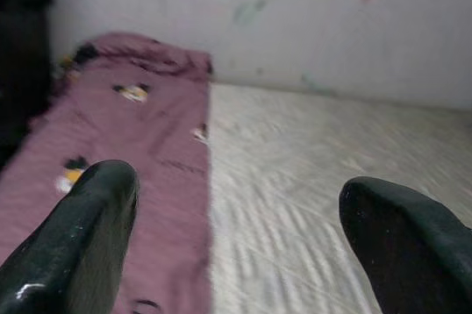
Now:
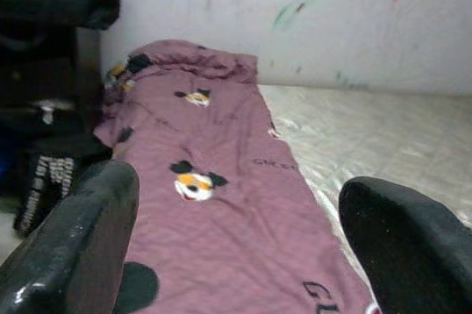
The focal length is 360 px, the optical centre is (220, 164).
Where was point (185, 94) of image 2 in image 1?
[123, 88]
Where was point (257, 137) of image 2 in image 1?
[177, 137]
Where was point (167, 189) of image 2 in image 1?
[46, 184]
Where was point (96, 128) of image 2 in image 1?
[32, 118]
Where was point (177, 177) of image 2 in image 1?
[66, 173]
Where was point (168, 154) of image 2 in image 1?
[71, 149]
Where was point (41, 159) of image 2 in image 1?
out of view
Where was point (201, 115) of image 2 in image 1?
[129, 111]
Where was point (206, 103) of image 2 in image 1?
[142, 98]
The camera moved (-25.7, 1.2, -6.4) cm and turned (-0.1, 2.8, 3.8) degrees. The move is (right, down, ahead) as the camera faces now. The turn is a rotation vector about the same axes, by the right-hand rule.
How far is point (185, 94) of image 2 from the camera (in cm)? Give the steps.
In image 1: (123, 88)
Lens distortion: small
Without the rotation = (123, 88) rotated by (0.1, -2.8, -3.8) degrees = (99, 93)
Parallax in x = 99 - 185 = -86 px
Pixels from centre = 99 - 220 = -121 px
Depth = (focal length * move right - pixels from centre * move ahead) / parallax = (360 * (-25.7) - (-121) * (-6.4)) / (-86) = (-9252 - 774.4) / (-86) = -10026.4 / (-86) = 116.6 cm
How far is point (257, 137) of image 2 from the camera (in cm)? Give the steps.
In image 1: (177, 137)
Lens distortion: small
Without the rotation = (177, 137) rotated by (0.1, -2.8, -3.8) degrees = (157, 140)
Parallax in x = 157 - 257 = -100 px
Pixels from centre = 157 - 220 = -63 px
Depth = (focal length * move right - pixels from centre * move ahead) / parallax = (360 * (-25.7) - (-63) * (-6.4)) / (-100) = (-9252 - 403.2) / (-100) = -9655.2 / (-100) = 96.6 cm
